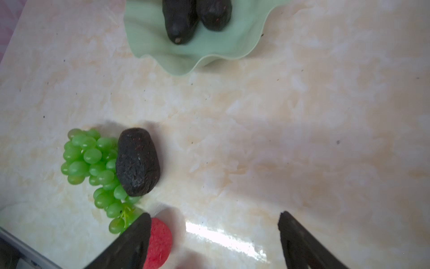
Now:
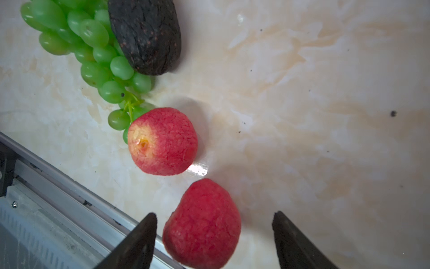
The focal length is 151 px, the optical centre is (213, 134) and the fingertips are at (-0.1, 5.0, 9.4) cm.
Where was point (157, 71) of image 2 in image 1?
[144, 193]
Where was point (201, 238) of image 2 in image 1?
out of view
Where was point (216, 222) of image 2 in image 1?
out of view
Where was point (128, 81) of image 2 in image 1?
[125, 199]
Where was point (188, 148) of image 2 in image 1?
[163, 250]
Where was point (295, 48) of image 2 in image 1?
[226, 175]
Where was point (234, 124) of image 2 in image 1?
[196, 223]
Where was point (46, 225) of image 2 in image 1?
out of view
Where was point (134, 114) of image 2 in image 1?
[128, 221]
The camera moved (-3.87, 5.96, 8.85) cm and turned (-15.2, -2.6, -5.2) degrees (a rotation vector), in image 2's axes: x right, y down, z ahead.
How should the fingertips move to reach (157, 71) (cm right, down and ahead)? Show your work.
Same point in image 1: (144, 193)
Lens distortion: small, but non-square pixels can throw off triangulation
Depth ≈ 12.7 cm
Right of the camera ≈ -4.7 cm
Down from the camera ≈ -5.0 cm
Offset = (right, down, depth) − fingertips = (-4.7, -5.0, 12.7) − (-0.1, 5.0, 9.4) = (-4.6, -10.0, 3.3) cm
Would closing now pinch that exact spot? no
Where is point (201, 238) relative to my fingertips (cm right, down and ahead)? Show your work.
Same point in image 1: out of view, so can't triangulate
Depth ≈ 8.6 cm
Right of the camera ≈ -0.7 cm
Down from the camera ≈ 5.6 cm
Offset = (right, down, depth) − fingertips = (-0.7, 5.6, 8.6) − (-0.1, 5.0, 9.4) = (-0.6, 0.6, -0.8) cm
Would closing now pinch that exact spot? yes
